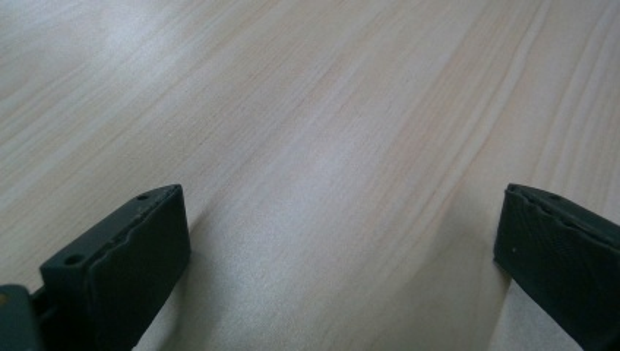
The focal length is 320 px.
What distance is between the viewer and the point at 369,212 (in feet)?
0.344

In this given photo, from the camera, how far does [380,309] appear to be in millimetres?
92

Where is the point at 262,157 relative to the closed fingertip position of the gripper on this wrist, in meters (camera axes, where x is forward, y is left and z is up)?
(0.000, 0.027, 0.014)

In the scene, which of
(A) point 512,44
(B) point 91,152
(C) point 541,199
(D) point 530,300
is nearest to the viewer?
(C) point 541,199

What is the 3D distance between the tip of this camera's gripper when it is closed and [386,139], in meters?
0.028

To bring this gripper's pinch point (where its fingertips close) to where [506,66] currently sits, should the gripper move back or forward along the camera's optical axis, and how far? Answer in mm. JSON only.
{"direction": "forward", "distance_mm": 20}

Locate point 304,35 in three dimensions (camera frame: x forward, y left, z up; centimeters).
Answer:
(14.1, 0.2, 6.2)

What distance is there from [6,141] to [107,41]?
56 millimetres

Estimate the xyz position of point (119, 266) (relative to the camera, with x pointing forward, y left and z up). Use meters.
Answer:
(0.062, 0.038, -0.018)

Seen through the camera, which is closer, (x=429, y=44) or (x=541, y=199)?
(x=541, y=199)

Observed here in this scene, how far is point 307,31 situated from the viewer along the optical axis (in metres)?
0.142

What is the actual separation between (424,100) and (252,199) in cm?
7.7

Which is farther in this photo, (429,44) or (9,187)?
(429,44)

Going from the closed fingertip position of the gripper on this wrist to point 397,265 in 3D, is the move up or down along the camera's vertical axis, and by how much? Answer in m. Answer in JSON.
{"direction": "down", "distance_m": 0.020}

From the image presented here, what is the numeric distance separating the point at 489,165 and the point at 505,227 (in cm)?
3.8

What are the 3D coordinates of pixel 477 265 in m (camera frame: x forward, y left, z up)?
(0.097, -0.052, -0.028)

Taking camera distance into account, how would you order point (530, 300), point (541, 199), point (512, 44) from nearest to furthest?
1. point (541, 199)
2. point (530, 300)
3. point (512, 44)

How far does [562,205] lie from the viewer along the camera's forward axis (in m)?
0.069

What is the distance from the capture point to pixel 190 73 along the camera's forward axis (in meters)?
0.131

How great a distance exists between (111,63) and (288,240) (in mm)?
108

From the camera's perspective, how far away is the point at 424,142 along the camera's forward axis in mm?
117

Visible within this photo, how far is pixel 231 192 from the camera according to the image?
0.354 feet

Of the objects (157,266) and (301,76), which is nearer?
(157,266)

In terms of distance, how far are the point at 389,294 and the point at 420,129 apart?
0.061 meters

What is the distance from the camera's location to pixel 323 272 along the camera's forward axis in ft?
0.317

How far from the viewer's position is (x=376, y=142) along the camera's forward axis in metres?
0.117

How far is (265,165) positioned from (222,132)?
0.022m
